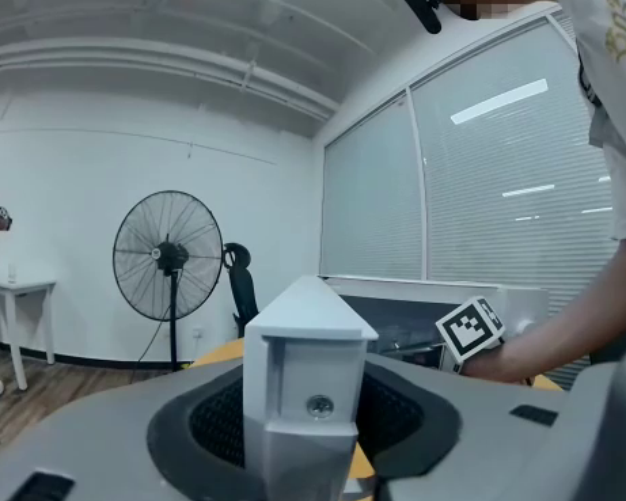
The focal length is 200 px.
(1) Roughly how much farther back than point (x=401, y=228) is point (x=239, y=107)? In feet, please.
Solution: About 2.2 feet.
(2) Roughly how much farther back than point (x=461, y=87) is point (x=151, y=360)? In feet, please.
Solution: About 1.4 feet.
(3) What is the distance between the camera and point (x=295, y=143)? In feet, please.
Solution: About 7.3 feet.
(4) what depth is point (x=154, y=117) at
In feet, please.
Solution: About 4.9 feet.
(5) What distance is point (x=162, y=90) from the camera at? In feet, please.
Solution: About 4.9 feet.
(6) For the log: distance between point (x=239, y=107) and point (x=154, y=117)? In feet, please.
Solution: About 3.0 feet.
